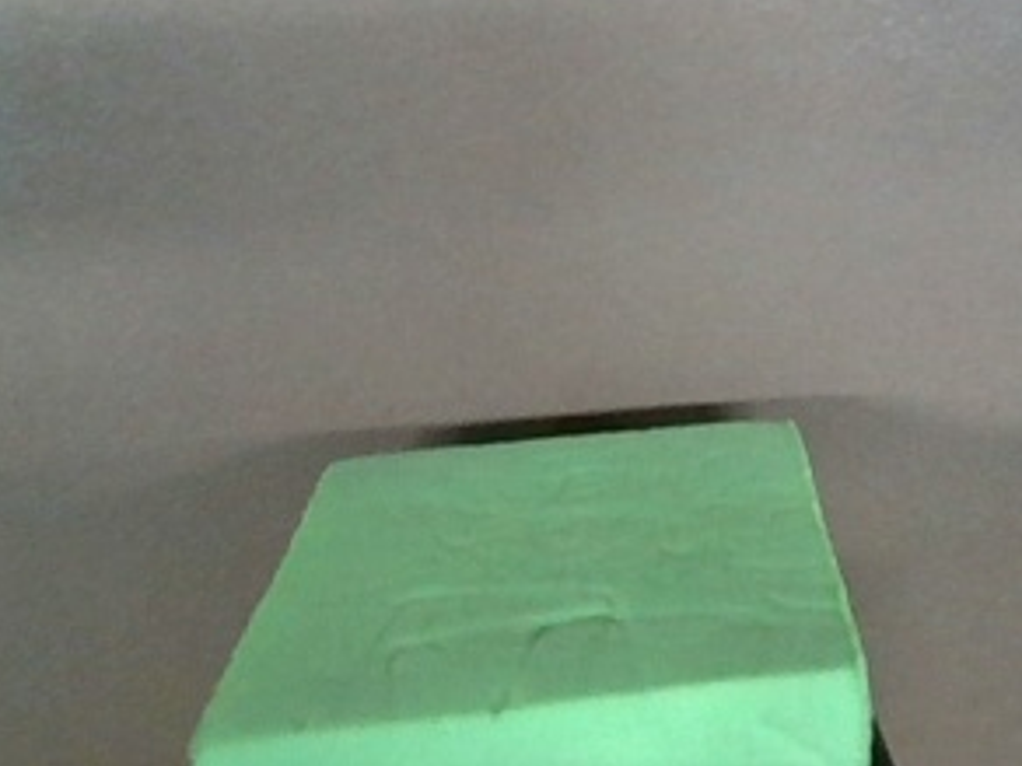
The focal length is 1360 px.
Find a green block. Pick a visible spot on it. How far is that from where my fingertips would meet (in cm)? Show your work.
Where the fingertips would meet: pixel (562, 732), depth ~ 16.4 cm
Green block: pixel (530, 750), depth ~ 11.8 cm
Ahead = object depth - fingertip depth = 11.8 - 16.4 = -4.6 cm
Right of the fingertips ~ 0.0 cm
Down from the fingertips ~ -1.5 cm
Straight-line distance = sqrt(ahead**2 + right**2 + down**2) = sqrt((-4.6)**2 + 0.0**2 + (-1.5)**2) = 4.8 cm
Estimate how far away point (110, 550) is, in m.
0.187
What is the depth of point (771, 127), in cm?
17.8
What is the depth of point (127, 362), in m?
0.183
